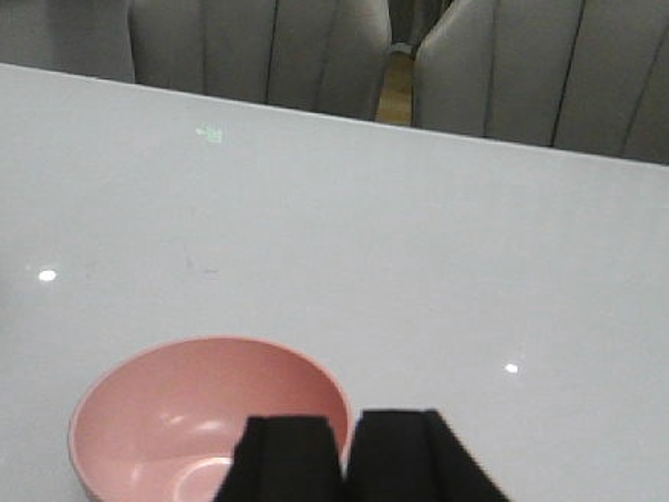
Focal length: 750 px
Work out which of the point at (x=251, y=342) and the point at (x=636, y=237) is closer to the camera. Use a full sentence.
Of the point at (x=636, y=237) and the point at (x=251, y=342), the one nearer the lens is the point at (x=251, y=342).
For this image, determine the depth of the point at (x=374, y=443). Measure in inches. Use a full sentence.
From the viewpoint of this photo, the point at (x=374, y=443) is 4.1 inches away.
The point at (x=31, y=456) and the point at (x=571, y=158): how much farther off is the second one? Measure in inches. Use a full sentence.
The additional distance from the camera to the point at (x=571, y=158), beyond the point at (x=31, y=456), is 17.7 inches.
